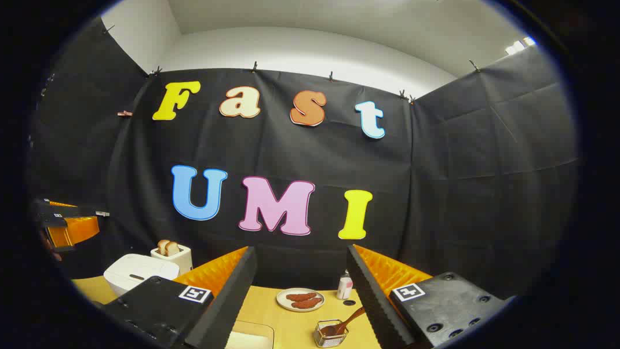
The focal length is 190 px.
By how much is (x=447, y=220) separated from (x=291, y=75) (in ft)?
4.49

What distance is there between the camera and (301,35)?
1.19 m

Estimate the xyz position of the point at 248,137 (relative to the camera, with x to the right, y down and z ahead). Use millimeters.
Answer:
(-322, -219, 929)

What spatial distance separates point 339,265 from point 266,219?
1.575 feet

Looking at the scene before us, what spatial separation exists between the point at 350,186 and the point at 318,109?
0.53 m

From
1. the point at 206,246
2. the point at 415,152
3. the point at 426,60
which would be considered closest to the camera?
the point at 206,246

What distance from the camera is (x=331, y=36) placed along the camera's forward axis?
1.34m

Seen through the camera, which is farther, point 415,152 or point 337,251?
point 415,152

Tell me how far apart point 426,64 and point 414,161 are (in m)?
1.79

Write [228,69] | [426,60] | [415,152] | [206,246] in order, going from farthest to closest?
1. [426,60]
2. [415,152]
3. [228,69]
4. [206,246]

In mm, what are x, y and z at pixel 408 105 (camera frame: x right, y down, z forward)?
(779, -590, 1210)

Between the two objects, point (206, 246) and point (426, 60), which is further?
point (426, 60)

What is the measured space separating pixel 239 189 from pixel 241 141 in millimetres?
286

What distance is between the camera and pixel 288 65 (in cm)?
112.9

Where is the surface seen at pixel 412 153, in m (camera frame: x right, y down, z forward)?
(0.707, -0.154, 1.130)

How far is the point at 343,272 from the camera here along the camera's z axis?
87.7 centimetres

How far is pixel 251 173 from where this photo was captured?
0.90 m

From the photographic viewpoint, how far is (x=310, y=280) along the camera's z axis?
844 millimetres

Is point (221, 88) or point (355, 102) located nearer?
point (221, 88)

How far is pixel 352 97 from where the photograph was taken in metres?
1.11

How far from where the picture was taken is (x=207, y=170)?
85.5 centimetres

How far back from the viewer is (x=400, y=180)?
1053mm

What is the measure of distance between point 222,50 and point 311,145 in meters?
0.97
